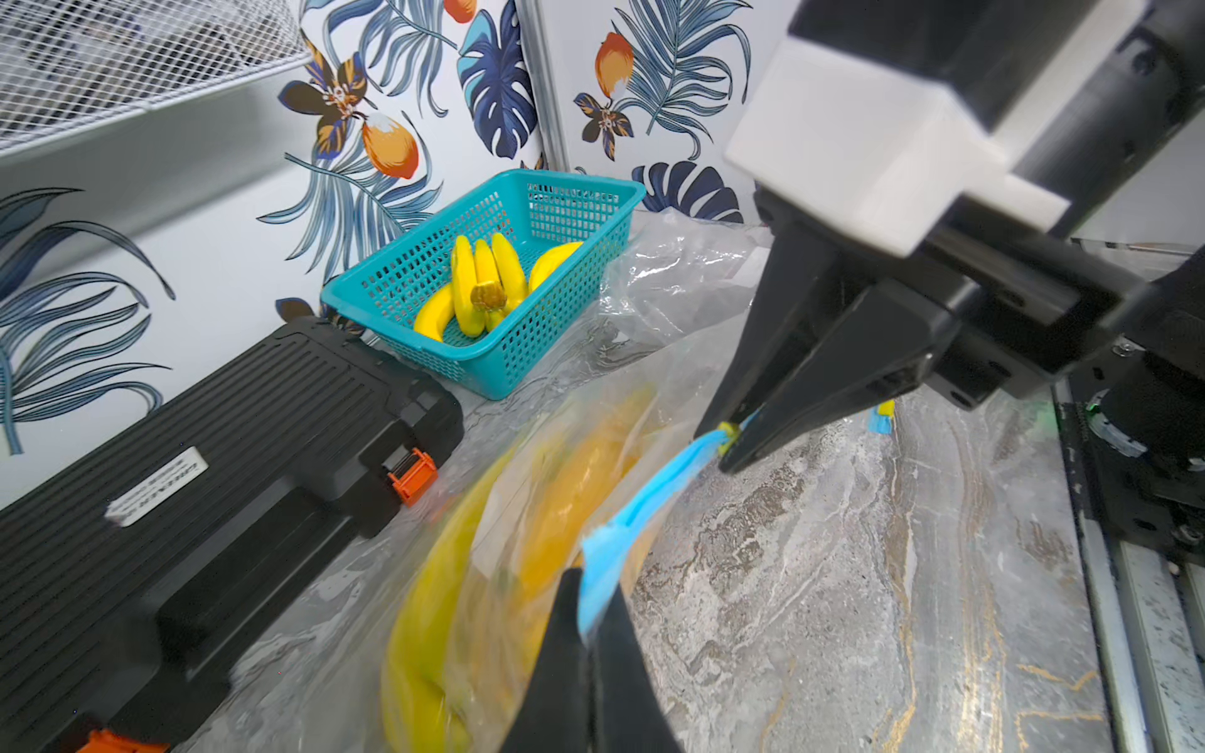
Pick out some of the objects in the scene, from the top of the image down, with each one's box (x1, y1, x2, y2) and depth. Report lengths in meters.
1. teal plastic basket: [321, 169, 645, 400], 0.684 m
2. clear plastic bag: [599, 208, 773, 347], 0.447 m
3. clear plastic bag: [178, 212, 756, 753], 0.301 m
4. yellow banana: [491, 233, 528, 314], 0.560 m
5. yellow banana: [451, 236, 485, 338], 0.513 m
6. yellow banana: [471, 240, 506, 313], 0.459 m
7. yellow banana: [529, 242, 582, 291], 0.525 m
8. yellow banana: [414, 284, 454, 342], 0.537 m
9. black plastic tool case: [0, 318, 463, 753], 0.264 m

